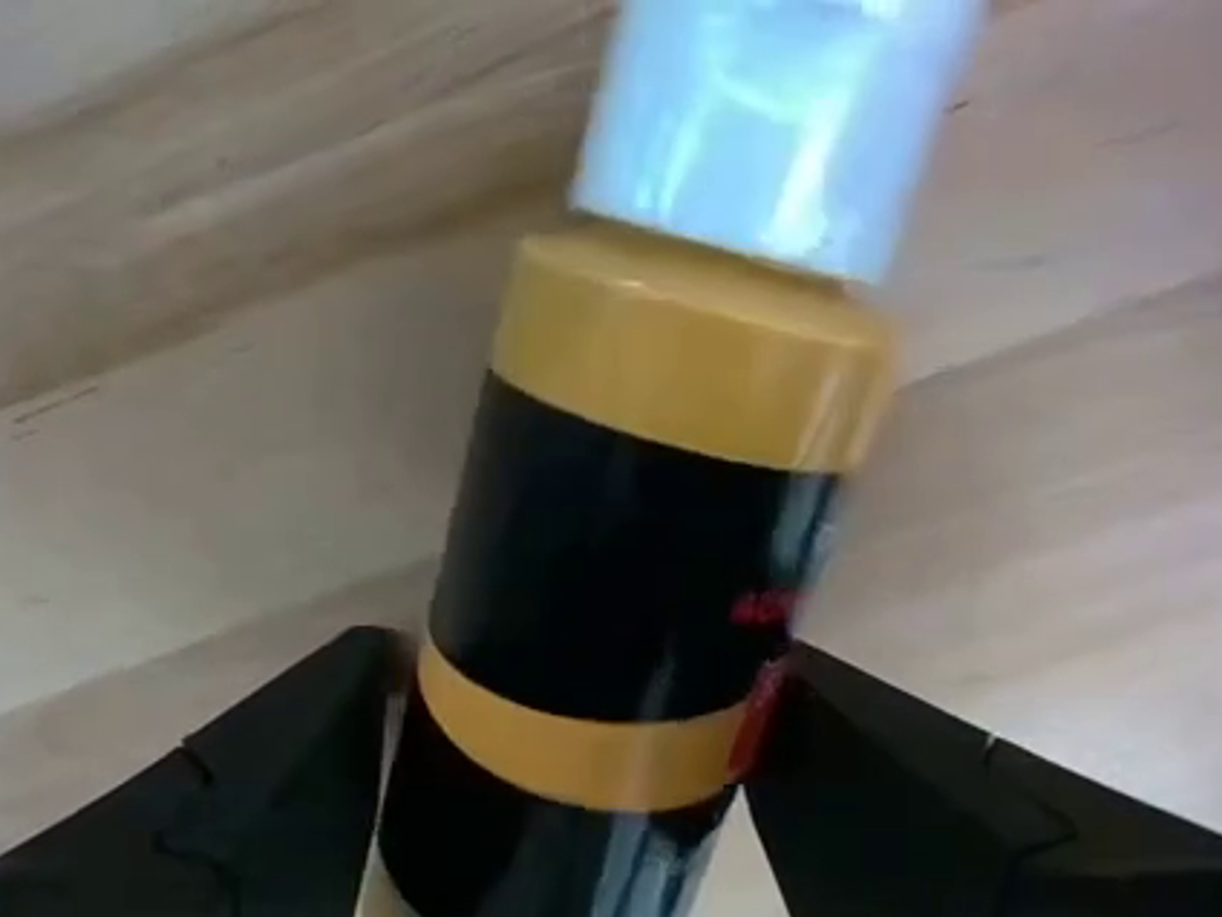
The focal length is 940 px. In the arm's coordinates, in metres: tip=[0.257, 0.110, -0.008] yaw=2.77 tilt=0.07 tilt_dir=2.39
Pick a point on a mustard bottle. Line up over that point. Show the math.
Mustard bottle: at (623, 604)
Where the gripper would land: (578, 672)
Error right in the picture ≈ -0.001 m
Error up in the picture ≈ 0.023 m
Picture right, in the arm's axes = (cos(yaw), sin(yaw)) = (cos(2.77), sin(2.77)) = (-0.932, 0.363)
Picture up, in the arm's axes = (-sin(yaw), cos(yaw)) = (-0.363, -0.932)
Move = error right × picture right + error up × picture up = -0.001 × (-0.932, 0.363) + 0.023 × (-0.363, -0.932) = (-0.007, -0.022) m
Target = tip + move = (0.257, 0.110) + (-0.007, -0.022) = (0.250, 0.088) m
Distance to move = √((-0.007)² + (-0.022)²) = 0.023 m
Lined up before the move (within 0.02 m)? 0.023 ≥ 0.02, so no
